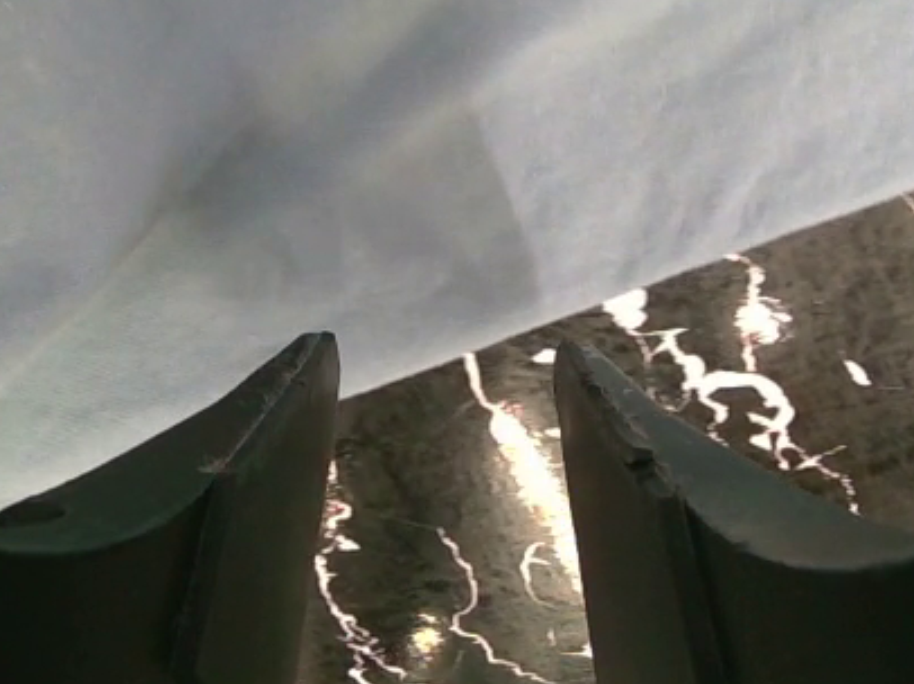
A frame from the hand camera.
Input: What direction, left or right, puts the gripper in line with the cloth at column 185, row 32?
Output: I'm going with left.
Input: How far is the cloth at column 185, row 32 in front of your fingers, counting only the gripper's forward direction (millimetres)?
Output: I'd say 34 millimetres.
